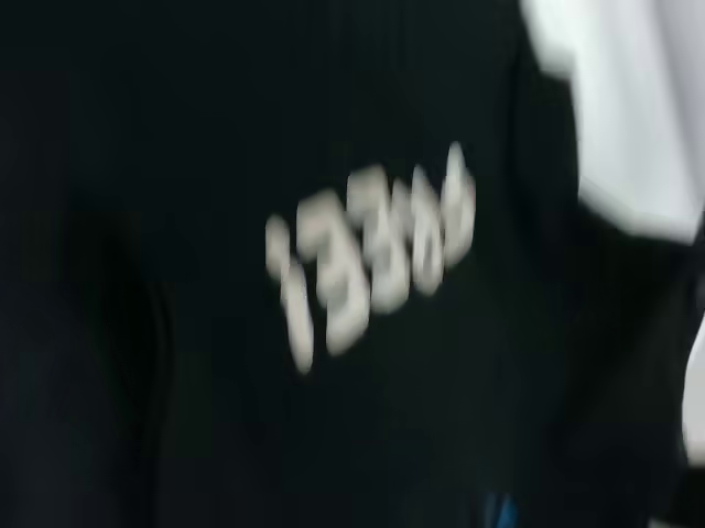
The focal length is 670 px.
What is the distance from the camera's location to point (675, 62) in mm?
715

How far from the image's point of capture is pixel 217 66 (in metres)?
0.26

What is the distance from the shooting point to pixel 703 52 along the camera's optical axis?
0.78 meters

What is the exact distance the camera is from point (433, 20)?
1.229ft

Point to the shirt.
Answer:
(220, 386)

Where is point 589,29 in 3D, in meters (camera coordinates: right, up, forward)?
(0.206, 0.201, 0.570)

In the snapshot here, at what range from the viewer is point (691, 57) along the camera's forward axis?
2.431ft

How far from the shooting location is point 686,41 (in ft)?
2.39

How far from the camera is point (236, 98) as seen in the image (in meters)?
0.26

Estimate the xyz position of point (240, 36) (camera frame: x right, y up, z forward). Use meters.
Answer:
(-0.042, 0.092, 0.269)

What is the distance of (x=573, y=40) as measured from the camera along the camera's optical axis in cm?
52.9

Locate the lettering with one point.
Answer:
(370, 254)
